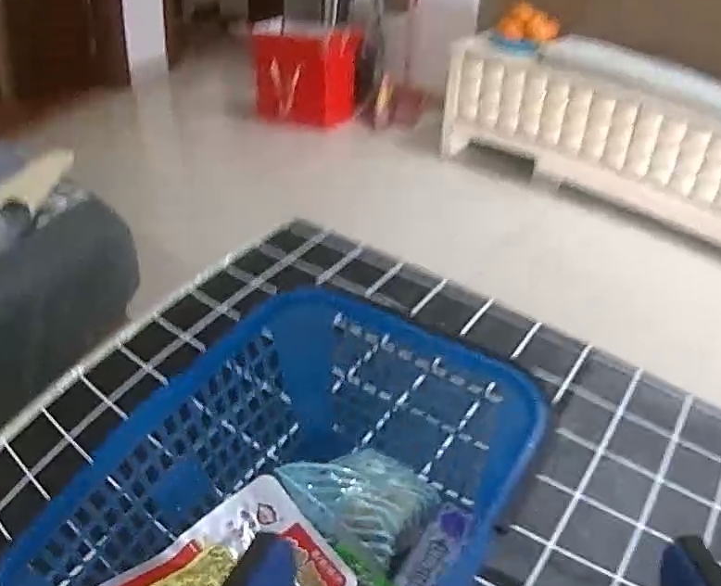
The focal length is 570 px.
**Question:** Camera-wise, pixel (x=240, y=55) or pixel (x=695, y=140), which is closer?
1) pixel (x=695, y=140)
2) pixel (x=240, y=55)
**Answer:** 1

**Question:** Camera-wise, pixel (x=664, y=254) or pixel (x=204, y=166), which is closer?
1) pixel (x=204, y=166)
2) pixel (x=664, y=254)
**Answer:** 2

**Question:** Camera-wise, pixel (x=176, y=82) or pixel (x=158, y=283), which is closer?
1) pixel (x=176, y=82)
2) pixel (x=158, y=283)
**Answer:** 2

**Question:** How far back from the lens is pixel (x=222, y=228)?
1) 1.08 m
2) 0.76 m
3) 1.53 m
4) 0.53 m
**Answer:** 3

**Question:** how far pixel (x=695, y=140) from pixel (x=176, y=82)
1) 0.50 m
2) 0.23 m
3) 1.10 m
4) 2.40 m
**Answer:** 4

